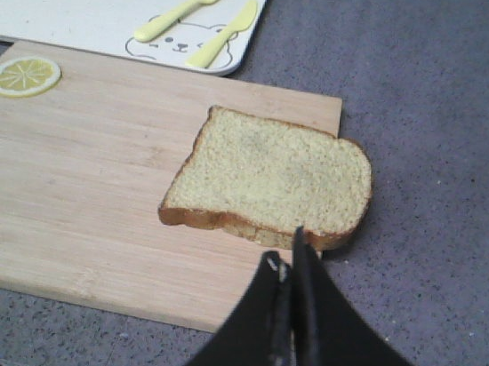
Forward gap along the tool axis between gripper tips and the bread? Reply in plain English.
In the gripper's forward direction, the gap from the tips to the bread measures 20.4 centimetres.
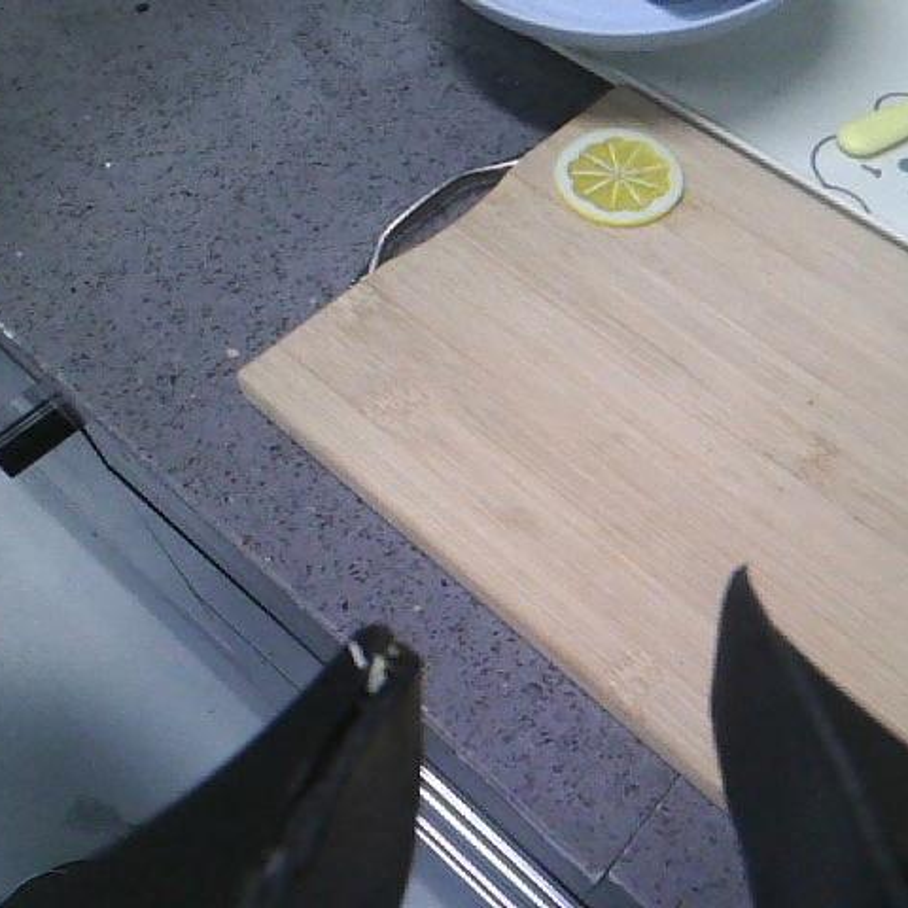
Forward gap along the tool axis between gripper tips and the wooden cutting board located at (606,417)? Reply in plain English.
In the gripper's forward direction, the gap from the tips to the wooden cutting board measures 23.7 centimetres.
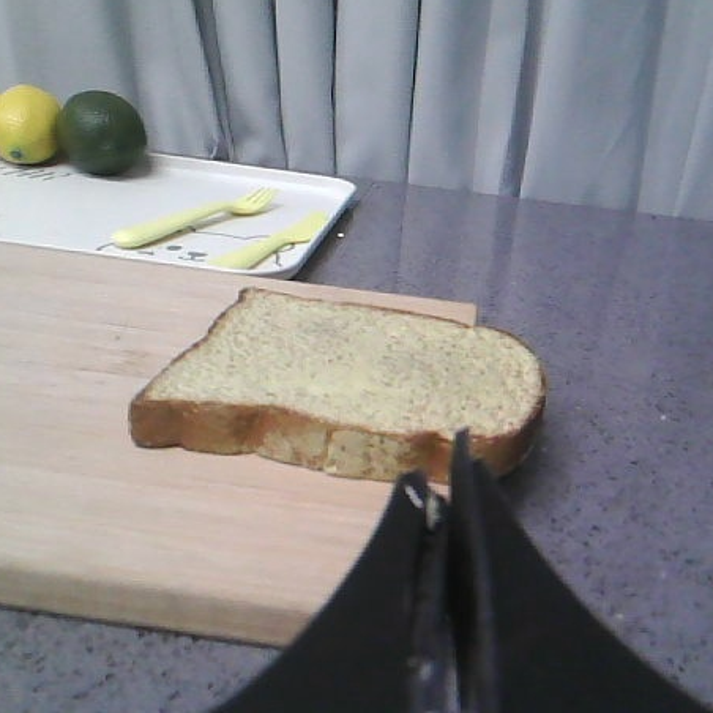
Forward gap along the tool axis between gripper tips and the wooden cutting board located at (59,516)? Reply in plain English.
In the gripper's forward direction, the gap from the tips to the wooden cutting board measures 10.0 centimetres.
